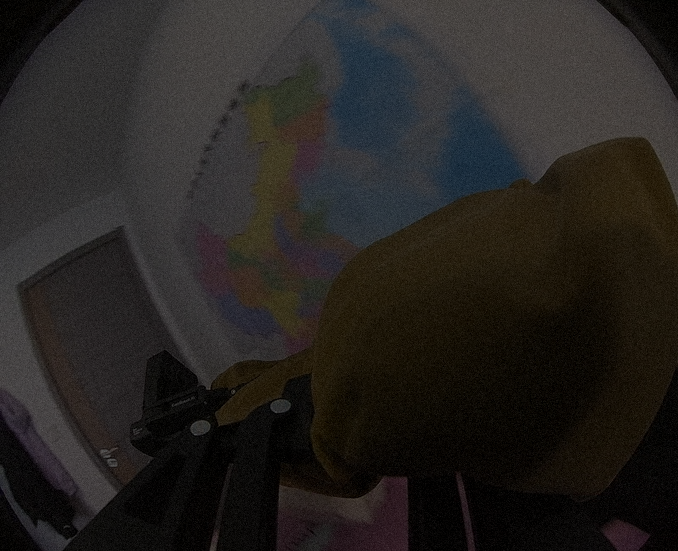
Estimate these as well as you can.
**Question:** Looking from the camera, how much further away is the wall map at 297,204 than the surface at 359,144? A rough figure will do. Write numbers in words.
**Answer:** eleven centimetres

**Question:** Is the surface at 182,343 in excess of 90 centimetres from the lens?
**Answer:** yes

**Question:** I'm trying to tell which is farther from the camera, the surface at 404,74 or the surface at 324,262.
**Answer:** the surface at 324,262

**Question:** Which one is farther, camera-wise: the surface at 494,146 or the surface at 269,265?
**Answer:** the surface at 269,265

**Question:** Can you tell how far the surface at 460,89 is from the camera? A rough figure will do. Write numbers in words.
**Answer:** twenty centimetres

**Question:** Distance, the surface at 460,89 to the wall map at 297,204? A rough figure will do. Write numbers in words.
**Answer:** thirty centimetres

